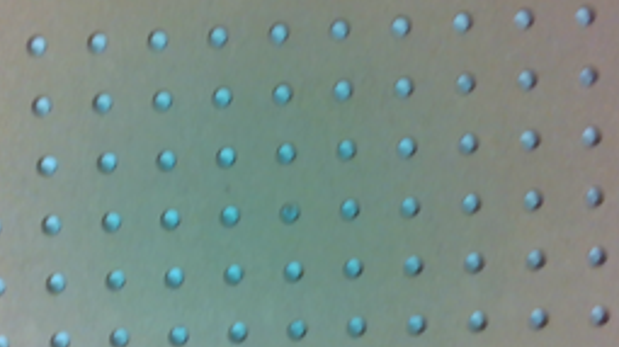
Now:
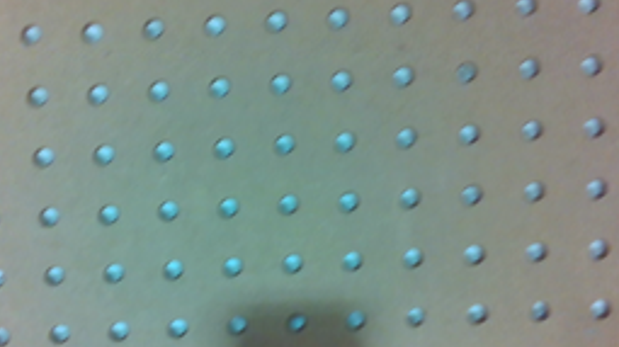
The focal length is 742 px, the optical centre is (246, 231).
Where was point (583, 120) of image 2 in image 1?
[405, 257]
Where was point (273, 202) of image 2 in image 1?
[105, 336]
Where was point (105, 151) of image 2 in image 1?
out of view
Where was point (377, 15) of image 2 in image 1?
[204, 158]
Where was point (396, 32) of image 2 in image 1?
[222, 174]
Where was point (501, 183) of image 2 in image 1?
[325, 318]
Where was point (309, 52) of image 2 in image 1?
[139, 191]
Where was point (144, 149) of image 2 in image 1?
out of view
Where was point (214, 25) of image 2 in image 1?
[48, 164]
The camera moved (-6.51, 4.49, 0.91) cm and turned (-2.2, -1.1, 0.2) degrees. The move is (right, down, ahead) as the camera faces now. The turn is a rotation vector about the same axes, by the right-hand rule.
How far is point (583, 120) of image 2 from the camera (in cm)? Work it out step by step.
Match in image 1: (405, 257)
Lens distortion: small
With the camera's turn undone = (405, 257) rotated by (2.2, 1.1, -0.2) degrees = (420, 228)
Shift in x = 420 − 583 = -163 px
Pixels from centre = 420 − 246 = 174 px
Depth = (focal length × move right − pixels from centre × move ahead) / shift = (742 × (-6.51) − 174 × 0.91) / (-163) = (-4830.42 − 158.34) / (-163) = -4988.76 / (-163) = 30.6 cm
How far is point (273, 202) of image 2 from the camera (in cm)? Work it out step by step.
Match in image 1: (105, 336)
Lens distortion: small
With the camera's turn undone = (105, 336) rotated by (2.2, 1.1, -0.2) degrees = (121, 307)
Shift in x = 121 − 273 = -152 px
Pixels from centre = 121 − 246 = -125 px
Depth = (focal length × move right − pixels from centre × move ahead) / shift = (742 × (-6.51) − (-125) × 0.91) / (-152) = (-4830.42 − (-113.75)) / (-152) = -4716.67 / (-152) = 31.0 cm
